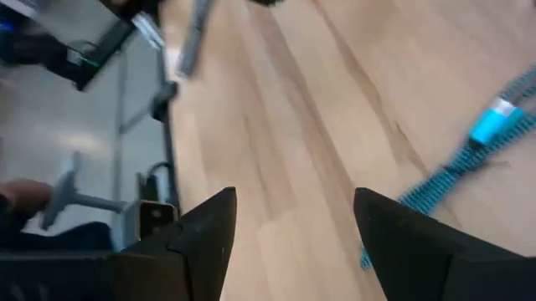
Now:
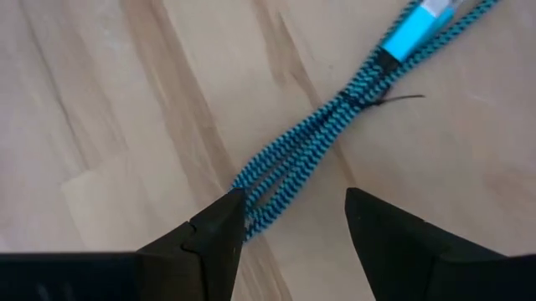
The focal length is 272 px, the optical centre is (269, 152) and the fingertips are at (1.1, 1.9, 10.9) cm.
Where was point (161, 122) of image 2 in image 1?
[319, 190]
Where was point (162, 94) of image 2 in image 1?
[321, 173]
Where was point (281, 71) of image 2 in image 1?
[400, 156]
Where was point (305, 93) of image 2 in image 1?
[418, 169]
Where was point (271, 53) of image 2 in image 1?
[392, 146]
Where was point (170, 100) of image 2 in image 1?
[326, 177]
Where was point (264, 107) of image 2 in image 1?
[389, 179]
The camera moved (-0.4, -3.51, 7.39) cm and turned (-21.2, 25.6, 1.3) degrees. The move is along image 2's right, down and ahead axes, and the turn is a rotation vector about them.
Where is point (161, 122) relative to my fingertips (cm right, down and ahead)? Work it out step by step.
Same point in image 1: (319, 190)
Lens distortion: small
Without the rotation = (319, 190) rotated by (21.2, -25.6, -1.3) degrees = (193, 86)
Disparity in y = 86 - 122 = -36 px
Pixels from centre = 86 - 152 = -66 px
Depth = (focal length * move down - pixels from centre * move ahead) / disparity = (272 * (-3.51) - (-66) * 7.39) / (-36) = (-954.72 - (-487.74)) / (-36) = -466.98 / (-36) = 13.0 cm
Right of the camera = (x - centre x) * depth / focal length = (161 - 269) * 13.0 / 272 = -5.2 cm
Down from the camera = (y - centre y) * depth / focal length = (122 - 152) * 13.0 / 272 = -1.4 cm
From the fingertips = (right, down, depth) - fingertips = (-5.2, -1.4, 13.0) - (1.1, 1.9, 10.9) = (-6.3, -3.3, 2.1) cm
Is that point where the fingertips would close? no
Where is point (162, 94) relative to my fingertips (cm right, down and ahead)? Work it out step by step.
Same point in image 1: (321, 173)
Lens distortion: small
Without the rotation = (321, 173) rotated by (21.2, -25.6, -1.3) degrees = (195, 68)
Disparity in x = 195 - 162 = 33 px
Pixels from centre = 195 - 269 = -74 px
Depth = (focal length * move right - pixels from centre * move ahead) / disparity = (272 * (-0.4) - (-74) * 7.39) / 33 = (-108.8 - (-546.86)) / 33 = 438.06 / 33 = 13.3 cm
Right of the camera = (x - centre x) * depth / focal length = (162 - 269) * 13.3 / 272 = -5.2 cm
Down from the camera = (y - centre y) * depth / focal length = (94 - 152) * 13.3 / 272 = -2.8 cm
From the fingertips = (right, down, depth) - fingertips = (-5.2, -2.8, 13.3) - (1.1, 1.9, 10.9) = (-6.3, -4.7, 2.4) cm
Is that point where the fingertips would close? no
